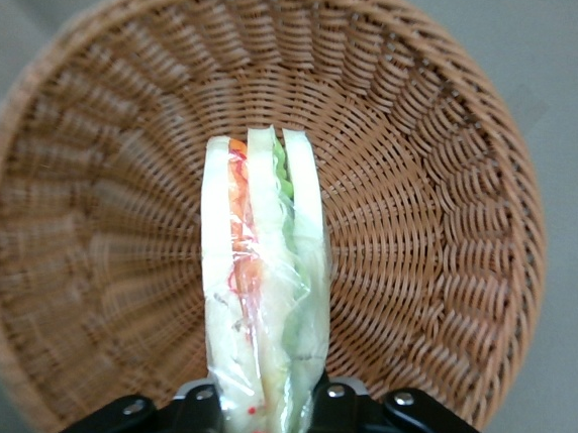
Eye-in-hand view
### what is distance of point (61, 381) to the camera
222 mm

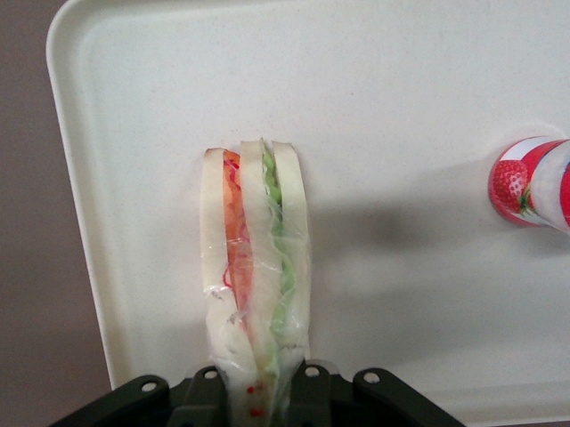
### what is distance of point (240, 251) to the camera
142 mm

